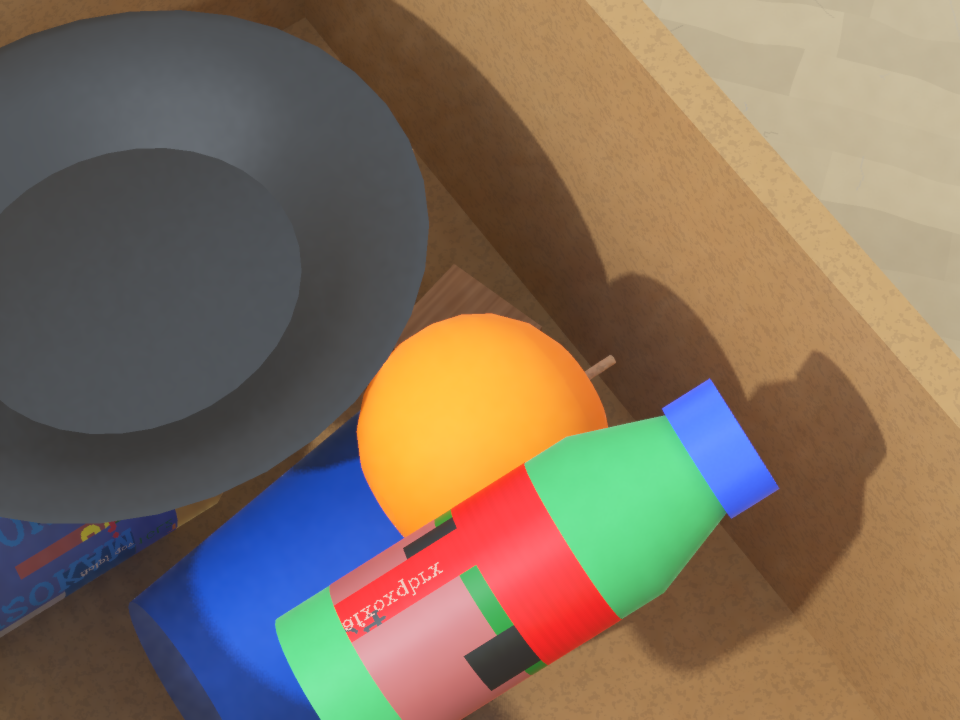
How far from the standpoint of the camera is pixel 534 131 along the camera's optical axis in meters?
0.807

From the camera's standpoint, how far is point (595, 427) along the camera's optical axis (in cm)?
71.4

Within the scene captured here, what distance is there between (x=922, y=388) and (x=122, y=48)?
0.807 ft

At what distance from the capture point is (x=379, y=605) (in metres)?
0.671

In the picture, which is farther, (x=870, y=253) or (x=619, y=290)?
(x=870, y=253)

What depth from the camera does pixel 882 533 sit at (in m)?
0.747

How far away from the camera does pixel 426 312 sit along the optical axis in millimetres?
840

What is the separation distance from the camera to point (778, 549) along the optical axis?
81.7 centimetres

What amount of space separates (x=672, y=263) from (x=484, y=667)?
0.148 meters

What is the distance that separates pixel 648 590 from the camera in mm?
673

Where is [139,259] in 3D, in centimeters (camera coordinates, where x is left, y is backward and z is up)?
(8.9, -76.9, 2.6)

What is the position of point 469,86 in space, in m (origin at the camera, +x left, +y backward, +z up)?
(0.003, -0.832, 0.077)

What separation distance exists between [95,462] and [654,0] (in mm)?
291

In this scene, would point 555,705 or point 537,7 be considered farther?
point 555,705

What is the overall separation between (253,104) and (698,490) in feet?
0.611

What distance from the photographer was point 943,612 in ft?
2.429

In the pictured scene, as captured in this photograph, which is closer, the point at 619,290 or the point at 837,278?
the point at 837,278
